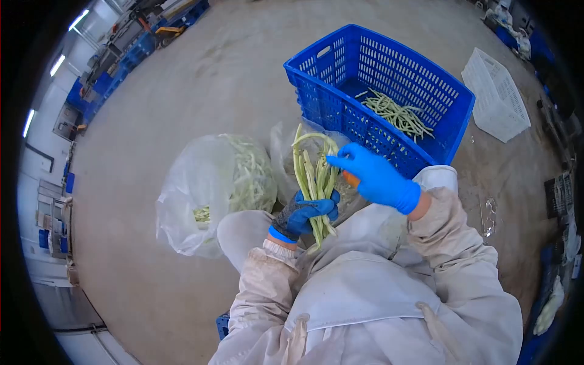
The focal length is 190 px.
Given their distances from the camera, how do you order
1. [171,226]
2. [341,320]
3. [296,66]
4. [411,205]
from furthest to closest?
[296,66] → [171,226] → [411,205] → [341,320]

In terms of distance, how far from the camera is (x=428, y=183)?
387 millimetres

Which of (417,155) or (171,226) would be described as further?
(171,226)

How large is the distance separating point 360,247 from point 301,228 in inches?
7.86

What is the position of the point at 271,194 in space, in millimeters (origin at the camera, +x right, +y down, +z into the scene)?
(-130, 8, 728)

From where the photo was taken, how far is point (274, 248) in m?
0.35

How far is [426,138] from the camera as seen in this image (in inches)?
34.42

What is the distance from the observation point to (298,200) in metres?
0.36

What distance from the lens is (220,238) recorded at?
1.399 feet

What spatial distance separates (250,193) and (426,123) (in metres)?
0.99

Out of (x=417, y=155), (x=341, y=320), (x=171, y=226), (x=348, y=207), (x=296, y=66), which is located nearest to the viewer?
(x=341, y=320)

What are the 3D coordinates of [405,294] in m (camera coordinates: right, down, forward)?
(0.137, 0.139, 0.201)

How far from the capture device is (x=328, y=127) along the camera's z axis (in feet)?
2.74

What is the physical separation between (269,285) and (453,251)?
1.072 ft

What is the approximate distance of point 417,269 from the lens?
1.128 feet

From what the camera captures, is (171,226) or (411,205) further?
(171,226)

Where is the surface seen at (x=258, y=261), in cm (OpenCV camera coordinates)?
(-8.8, 13.3, 33.7)

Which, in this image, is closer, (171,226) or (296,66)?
(171,226)

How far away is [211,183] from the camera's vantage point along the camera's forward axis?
1.413 ft

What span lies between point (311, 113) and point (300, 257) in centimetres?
66.6

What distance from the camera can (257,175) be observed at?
2.205 ft

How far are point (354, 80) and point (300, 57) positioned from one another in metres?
0.54

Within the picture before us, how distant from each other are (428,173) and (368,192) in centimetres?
23.2
